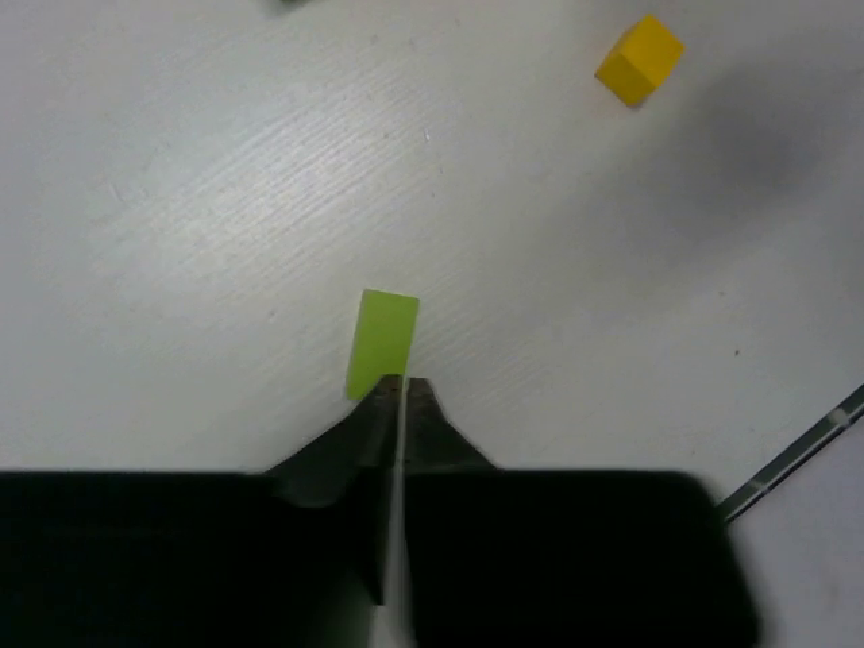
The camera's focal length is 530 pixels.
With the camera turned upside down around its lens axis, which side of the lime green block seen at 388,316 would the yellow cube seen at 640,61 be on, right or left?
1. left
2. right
1
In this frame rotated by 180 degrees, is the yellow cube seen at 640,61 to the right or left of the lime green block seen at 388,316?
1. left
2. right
1
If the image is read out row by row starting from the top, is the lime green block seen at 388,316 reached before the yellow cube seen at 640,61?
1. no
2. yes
1
